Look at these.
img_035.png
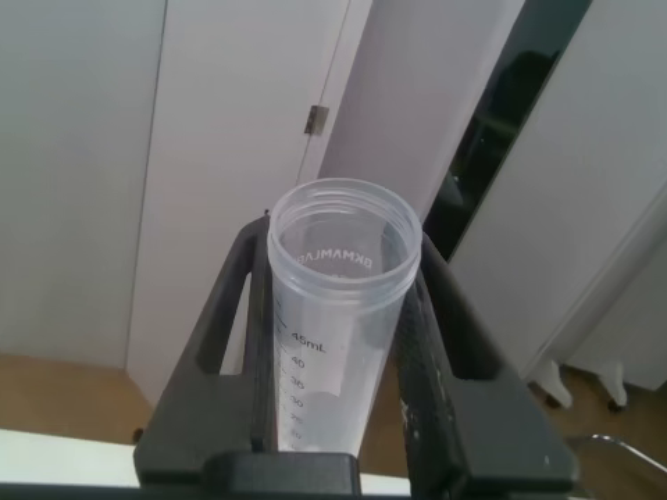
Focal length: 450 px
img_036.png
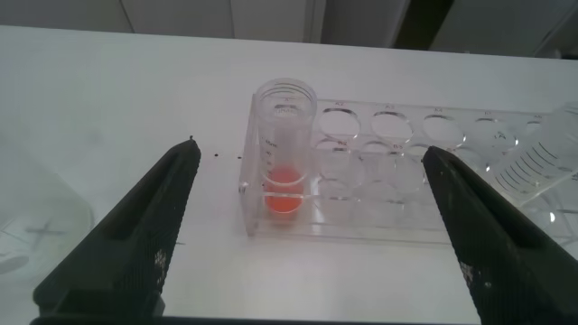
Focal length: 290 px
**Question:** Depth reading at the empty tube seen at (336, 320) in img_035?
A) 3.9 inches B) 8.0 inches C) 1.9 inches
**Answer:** A

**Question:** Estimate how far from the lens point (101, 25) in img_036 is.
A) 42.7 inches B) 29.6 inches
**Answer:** A

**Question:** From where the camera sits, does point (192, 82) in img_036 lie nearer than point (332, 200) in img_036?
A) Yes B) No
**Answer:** B

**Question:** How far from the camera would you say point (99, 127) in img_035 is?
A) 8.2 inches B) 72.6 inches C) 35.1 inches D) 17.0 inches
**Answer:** C

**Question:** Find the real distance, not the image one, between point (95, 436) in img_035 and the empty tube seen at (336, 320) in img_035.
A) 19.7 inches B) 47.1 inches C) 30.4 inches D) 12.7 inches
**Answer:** B

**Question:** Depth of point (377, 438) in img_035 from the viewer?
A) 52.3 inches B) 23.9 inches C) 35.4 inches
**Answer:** A

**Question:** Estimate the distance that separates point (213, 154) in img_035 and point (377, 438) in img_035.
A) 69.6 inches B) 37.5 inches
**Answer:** B

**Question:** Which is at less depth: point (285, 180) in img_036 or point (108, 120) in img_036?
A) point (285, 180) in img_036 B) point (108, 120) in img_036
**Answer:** A

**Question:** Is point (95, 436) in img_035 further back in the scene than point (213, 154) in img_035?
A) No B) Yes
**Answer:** B

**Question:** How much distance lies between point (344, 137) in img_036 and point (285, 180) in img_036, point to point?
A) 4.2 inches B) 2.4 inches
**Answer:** B

